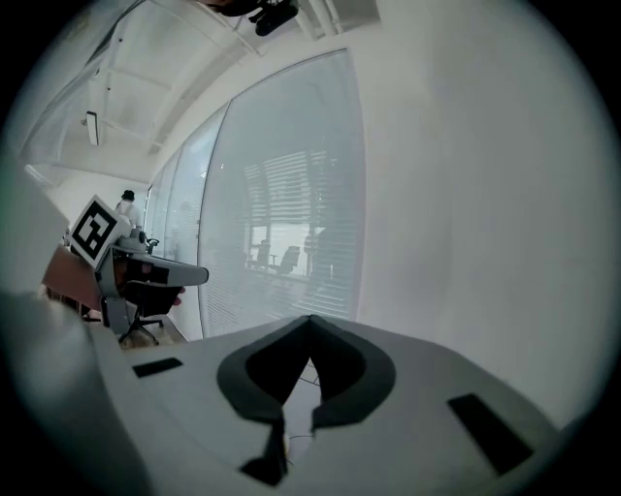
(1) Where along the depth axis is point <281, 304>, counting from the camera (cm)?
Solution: 60.0 centimeters
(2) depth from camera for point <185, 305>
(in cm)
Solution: 104.4 centimeters
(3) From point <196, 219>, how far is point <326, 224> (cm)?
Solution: 100.8 centimeters
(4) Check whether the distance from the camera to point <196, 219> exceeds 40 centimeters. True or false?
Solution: true
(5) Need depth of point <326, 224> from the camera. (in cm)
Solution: 51.7 centimeters
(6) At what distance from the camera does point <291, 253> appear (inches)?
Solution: 22.7 inches
